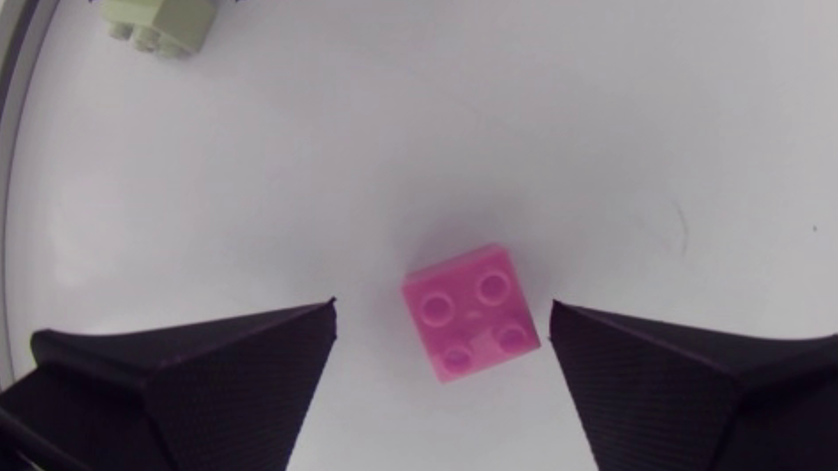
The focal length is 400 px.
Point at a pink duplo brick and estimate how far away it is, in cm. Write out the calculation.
Location: (472, 316)
Opposite edges: (419, 331), (524, 293)
Apparent size = √((524 - 419)² + (331 - 293)²) = 112 px
Actual size ≈ 3.1 cm
Distance from the camera = focal length · actual size / apparent size = 400 · 3.1 / 112 = 11.1 cm
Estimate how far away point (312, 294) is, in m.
0.125
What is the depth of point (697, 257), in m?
0.132
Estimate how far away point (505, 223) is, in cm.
12.8
